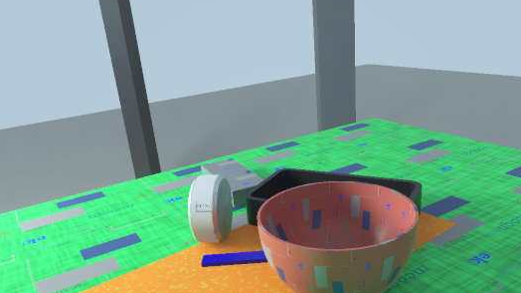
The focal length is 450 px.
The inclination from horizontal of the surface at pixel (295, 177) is 90 degrees.
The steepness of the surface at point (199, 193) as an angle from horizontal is 40 degrees.
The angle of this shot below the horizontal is 17 degrees.
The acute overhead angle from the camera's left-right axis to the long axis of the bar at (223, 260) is 1 degree.
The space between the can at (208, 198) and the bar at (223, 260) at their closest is 0.7 in.
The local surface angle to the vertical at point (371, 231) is 26 degrees.
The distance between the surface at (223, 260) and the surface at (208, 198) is 2.9 in.
